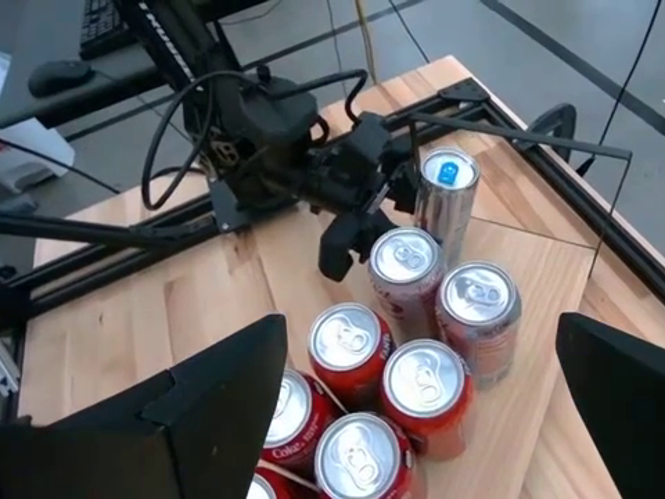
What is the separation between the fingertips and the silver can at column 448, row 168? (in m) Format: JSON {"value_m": 0.302}
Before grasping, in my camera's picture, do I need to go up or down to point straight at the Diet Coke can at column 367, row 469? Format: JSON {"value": "down"}
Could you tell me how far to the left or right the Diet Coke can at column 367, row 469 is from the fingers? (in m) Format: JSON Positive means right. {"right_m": -0.021}
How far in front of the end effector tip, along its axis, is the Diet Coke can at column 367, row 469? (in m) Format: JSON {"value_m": 0.114}
